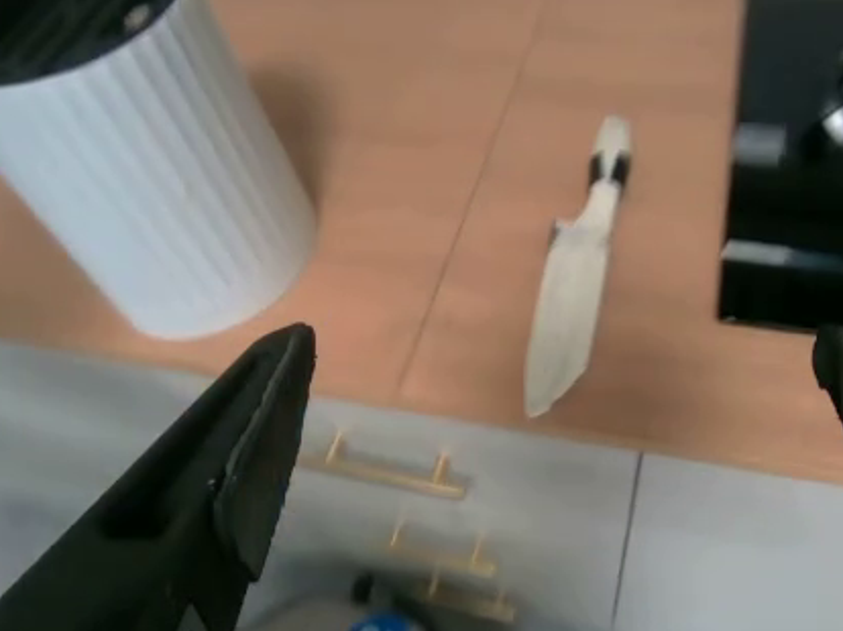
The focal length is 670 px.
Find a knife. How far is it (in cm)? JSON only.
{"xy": [575, 298], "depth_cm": 40.0}
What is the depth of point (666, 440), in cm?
36.6
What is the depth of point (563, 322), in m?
0.394
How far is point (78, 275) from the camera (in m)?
0.463
